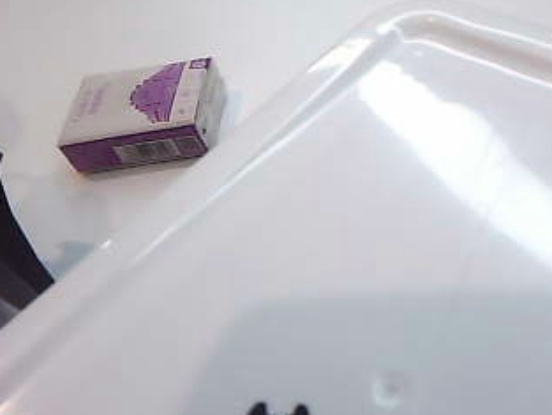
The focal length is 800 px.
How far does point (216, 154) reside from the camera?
40.6 centimetres

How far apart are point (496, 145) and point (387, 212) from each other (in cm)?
6.0

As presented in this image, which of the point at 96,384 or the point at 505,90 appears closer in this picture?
the point at 96,384

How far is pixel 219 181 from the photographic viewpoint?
1.306 feet

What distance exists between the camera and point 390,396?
11.42 inches

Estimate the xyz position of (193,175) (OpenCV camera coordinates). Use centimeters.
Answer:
(-4.1, -1.6, 40.2)

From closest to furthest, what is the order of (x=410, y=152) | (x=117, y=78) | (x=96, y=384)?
1. (x=96, y=384)
2. (x=410, y=152)
3. (x=117, y=78)

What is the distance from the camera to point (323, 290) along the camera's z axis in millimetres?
336

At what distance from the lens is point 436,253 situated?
0.331 metres

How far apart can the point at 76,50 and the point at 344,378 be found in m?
0.318

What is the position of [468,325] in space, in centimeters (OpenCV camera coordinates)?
(7.2, 4.4, 30.1)

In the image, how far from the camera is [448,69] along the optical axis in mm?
398

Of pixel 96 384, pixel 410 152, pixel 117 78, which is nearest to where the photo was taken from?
pixel 96 384

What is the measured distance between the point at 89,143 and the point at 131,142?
0.022 meters

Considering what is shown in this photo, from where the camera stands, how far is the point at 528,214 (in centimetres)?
32.9

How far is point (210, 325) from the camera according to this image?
13.51 inches

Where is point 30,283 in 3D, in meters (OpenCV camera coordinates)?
(-0.099, 0.030, 0.346)

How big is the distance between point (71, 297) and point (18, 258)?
0.087 ft

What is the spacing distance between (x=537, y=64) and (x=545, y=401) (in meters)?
0.182

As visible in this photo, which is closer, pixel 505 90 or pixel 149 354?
pixel 149 354

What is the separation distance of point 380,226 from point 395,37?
4.94 inches

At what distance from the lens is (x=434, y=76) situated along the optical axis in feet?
1.307

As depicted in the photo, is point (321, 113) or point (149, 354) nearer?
point (149, 354)
